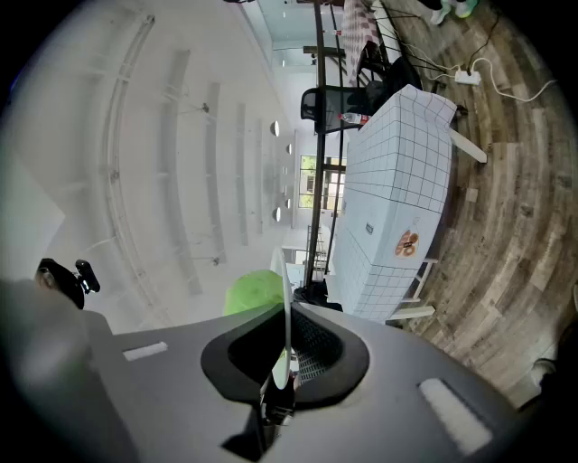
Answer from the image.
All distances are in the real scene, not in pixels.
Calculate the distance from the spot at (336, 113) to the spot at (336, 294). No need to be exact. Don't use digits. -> one hundred forty-nine centimetres
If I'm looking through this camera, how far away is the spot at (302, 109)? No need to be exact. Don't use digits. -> ninety-four centimetres
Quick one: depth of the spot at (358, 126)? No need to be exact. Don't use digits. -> eighty-six centimetres
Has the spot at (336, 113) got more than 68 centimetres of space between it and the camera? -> yes
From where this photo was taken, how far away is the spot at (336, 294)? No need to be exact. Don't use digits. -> one hundred two centimetres
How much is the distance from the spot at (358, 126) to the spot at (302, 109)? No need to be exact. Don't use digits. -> forty-nine centimetres
